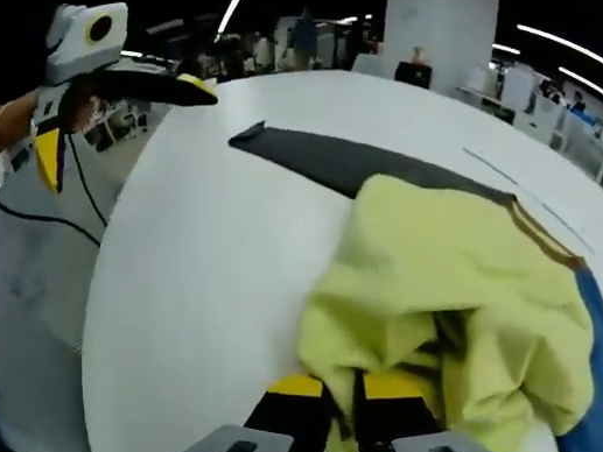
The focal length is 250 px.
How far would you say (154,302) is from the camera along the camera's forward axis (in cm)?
17.0

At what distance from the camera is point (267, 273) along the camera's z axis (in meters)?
0.180

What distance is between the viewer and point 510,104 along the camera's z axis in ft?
4.680

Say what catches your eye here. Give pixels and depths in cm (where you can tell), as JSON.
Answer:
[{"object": "garment", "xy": [453, 283]}, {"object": "sweatshirt sleeve", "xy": [336, 164], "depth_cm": 29.5}]

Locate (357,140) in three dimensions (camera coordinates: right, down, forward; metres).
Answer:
(0.081, -0.133, 0.357)

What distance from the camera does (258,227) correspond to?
0.220m

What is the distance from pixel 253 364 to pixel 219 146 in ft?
1.191

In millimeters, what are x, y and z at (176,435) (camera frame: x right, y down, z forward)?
(-82, 118, 94)

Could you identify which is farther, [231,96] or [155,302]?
[231,96]

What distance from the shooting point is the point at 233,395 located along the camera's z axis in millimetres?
114

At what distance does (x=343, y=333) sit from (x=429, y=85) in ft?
9.507

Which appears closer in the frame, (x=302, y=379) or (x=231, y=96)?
(x=302, y=379)

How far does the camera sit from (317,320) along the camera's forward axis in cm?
11.2

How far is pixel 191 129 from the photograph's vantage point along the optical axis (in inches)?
20.55

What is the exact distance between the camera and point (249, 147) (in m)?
0.368

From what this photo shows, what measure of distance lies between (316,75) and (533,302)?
137.2 cm

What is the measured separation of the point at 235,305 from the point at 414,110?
615mm

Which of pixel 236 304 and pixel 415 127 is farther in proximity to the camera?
pixel 415 127
